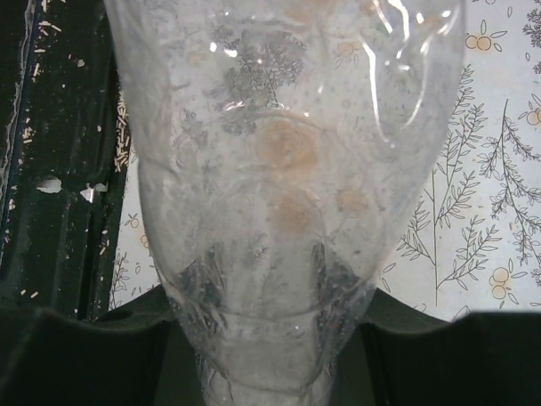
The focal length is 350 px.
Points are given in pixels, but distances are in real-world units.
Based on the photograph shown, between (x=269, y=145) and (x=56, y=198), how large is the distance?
0.503 ft

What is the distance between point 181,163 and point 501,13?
235mm

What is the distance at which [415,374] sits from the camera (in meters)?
0.046

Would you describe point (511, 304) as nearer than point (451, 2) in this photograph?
Yes

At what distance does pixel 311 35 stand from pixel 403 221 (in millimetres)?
139

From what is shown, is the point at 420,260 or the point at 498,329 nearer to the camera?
the point at 498,329

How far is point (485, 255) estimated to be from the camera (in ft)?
0.696

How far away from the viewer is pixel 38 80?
255 mm

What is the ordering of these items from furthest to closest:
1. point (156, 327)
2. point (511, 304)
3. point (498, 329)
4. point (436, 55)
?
point (436, 55) → point (511, 304) → point (156, 327) → point (498, 329)

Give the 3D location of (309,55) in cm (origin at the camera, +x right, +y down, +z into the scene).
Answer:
(2.6, -10.0, 23.7)

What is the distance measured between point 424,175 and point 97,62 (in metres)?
0.242

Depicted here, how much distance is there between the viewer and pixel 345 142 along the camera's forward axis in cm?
22.5

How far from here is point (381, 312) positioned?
0.253 ft

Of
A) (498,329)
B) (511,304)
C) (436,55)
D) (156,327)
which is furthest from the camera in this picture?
(436,55)

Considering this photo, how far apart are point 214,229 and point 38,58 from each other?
0.185 m

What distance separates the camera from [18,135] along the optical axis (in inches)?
9.83

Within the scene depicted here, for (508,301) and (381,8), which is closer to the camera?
(508,301)

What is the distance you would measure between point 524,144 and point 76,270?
30.5 cm

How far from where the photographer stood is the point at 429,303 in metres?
0.212

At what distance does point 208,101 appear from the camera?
9.39 inches

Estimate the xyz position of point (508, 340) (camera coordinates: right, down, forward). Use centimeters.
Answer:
(2.3, 1.3, 3.3)

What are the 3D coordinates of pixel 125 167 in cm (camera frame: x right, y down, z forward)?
(-10.6, -2.6, 25.6)

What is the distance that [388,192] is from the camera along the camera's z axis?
0.224 m
